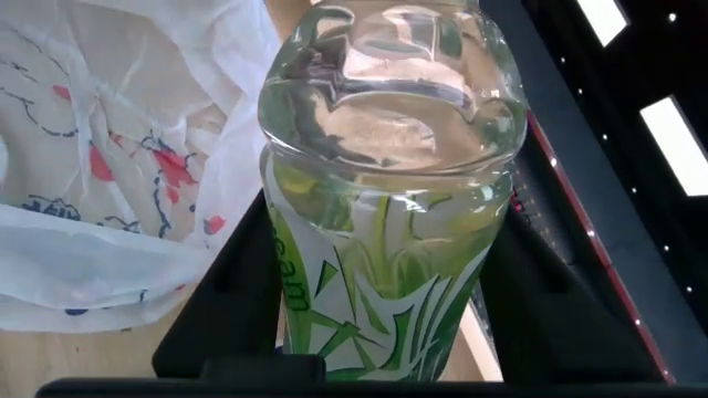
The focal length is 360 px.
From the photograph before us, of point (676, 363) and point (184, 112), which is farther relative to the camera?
point (676, 363)

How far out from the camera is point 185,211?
12.19 inches

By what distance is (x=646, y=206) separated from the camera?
7.321 feet

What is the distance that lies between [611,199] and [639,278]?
0.464 metres

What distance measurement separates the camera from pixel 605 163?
210.7cm

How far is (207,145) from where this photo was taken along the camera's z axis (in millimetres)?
359

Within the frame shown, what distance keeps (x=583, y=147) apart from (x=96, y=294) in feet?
8.125

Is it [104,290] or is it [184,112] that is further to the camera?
[184,112]

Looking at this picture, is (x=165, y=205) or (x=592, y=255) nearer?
(x=165, y=205)

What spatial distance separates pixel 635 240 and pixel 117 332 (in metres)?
2.550

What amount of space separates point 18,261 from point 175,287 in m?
0.085

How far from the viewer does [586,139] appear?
84.04 inches

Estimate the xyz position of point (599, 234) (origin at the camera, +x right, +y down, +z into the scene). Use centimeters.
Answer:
(141.6, 21.0, 205.3)

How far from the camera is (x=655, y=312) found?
1993mm

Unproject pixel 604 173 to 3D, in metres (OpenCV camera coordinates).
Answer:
(1.480, -0.149, 2.098)

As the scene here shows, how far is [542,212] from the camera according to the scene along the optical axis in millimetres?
2161

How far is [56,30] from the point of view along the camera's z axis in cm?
26.8
